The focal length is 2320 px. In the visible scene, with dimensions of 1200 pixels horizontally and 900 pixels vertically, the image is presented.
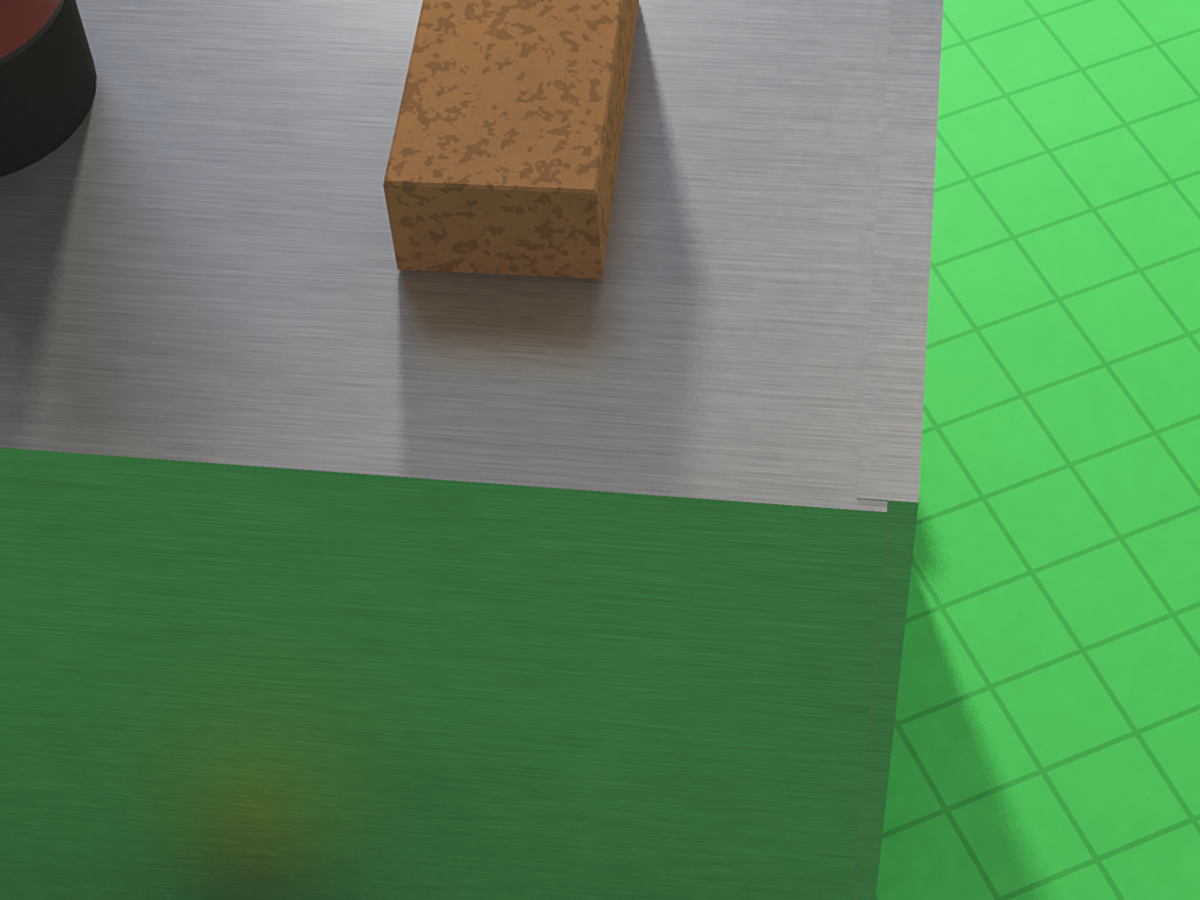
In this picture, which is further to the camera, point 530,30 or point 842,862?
point 842,862

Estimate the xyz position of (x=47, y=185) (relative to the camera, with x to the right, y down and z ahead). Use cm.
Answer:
(-16.4, -7.9, 69.0)

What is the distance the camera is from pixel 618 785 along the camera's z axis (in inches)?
29.06

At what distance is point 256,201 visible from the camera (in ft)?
2.239

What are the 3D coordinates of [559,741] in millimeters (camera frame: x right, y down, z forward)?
(-13, 90, 720)

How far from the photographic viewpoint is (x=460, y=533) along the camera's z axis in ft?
2.088

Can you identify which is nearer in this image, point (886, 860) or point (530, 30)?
point (530, 30)

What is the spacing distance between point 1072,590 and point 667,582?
39.7 centimetres

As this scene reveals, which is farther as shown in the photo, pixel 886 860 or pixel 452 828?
pixel 886 860

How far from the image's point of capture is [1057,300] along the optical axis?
109.3 cm

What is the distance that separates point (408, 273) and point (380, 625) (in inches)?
4.07

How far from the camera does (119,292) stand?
663 millimetres

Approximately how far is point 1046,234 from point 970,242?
0.121 ft

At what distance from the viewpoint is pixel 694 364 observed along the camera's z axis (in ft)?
2.091

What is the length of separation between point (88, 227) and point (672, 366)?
0.180m

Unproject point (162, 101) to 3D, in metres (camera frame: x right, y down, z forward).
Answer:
(-0.134, -0.107, 0.710)

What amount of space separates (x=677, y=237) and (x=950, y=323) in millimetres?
445

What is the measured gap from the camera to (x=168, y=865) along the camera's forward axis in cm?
82.5

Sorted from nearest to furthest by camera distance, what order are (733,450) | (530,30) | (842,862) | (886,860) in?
(733,450) → (530,30) → (842,862) → (886,860)

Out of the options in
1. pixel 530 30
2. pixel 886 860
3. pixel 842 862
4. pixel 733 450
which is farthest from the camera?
pixel 886 860

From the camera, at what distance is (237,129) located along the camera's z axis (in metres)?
0.701

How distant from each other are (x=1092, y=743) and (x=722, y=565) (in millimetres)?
368

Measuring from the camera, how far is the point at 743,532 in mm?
620
